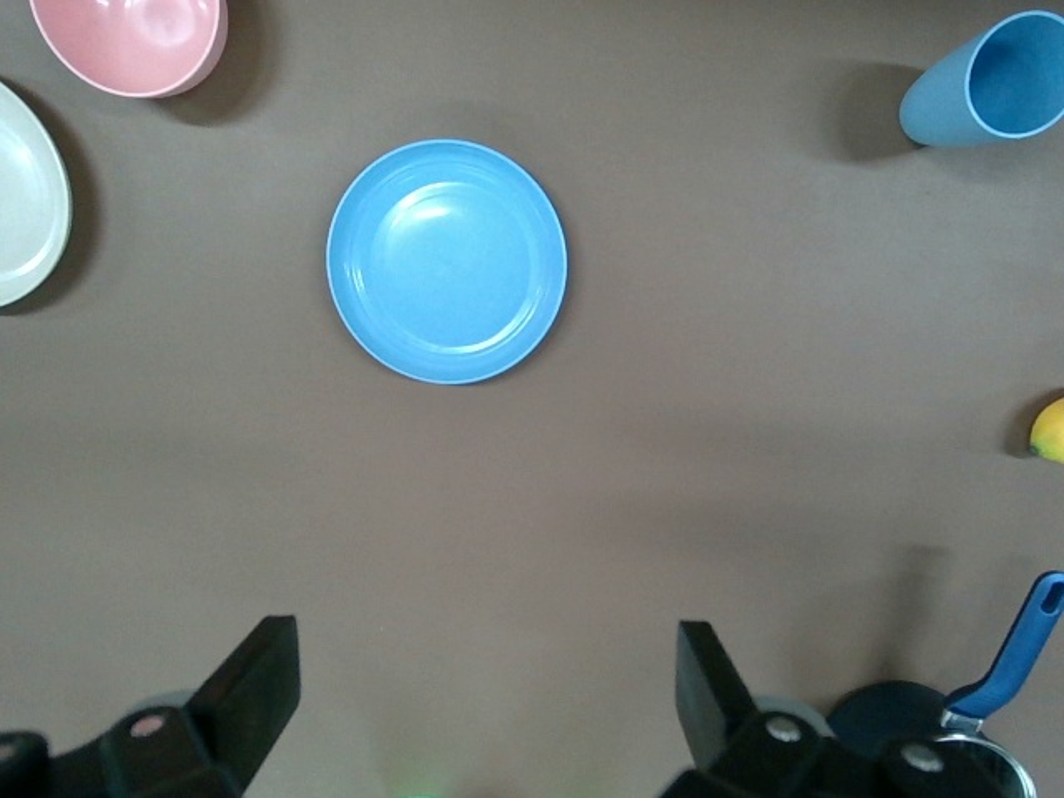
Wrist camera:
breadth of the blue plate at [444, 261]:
201 millimetres
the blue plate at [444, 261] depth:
550 millimetres
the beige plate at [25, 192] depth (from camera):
535 millimetres
